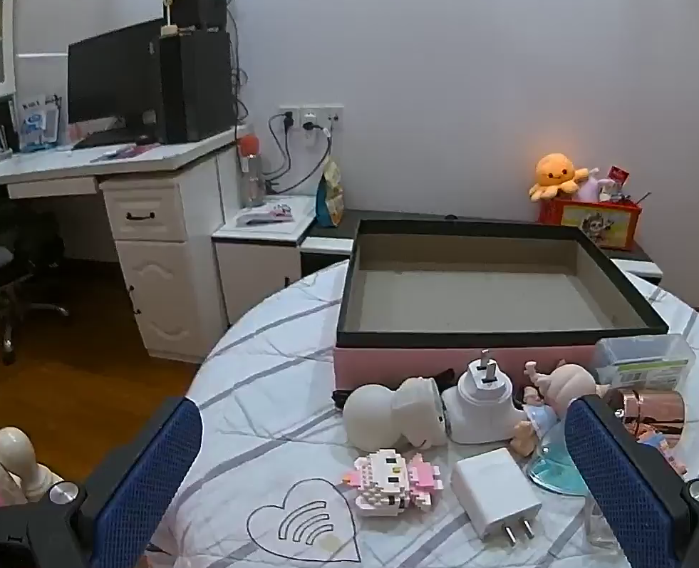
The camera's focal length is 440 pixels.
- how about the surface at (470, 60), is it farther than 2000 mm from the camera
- no
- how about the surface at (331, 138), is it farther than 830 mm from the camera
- yes
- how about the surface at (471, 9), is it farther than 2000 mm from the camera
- no
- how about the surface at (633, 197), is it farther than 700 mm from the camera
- yes
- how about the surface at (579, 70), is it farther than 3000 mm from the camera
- no
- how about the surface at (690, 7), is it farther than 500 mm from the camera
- yes
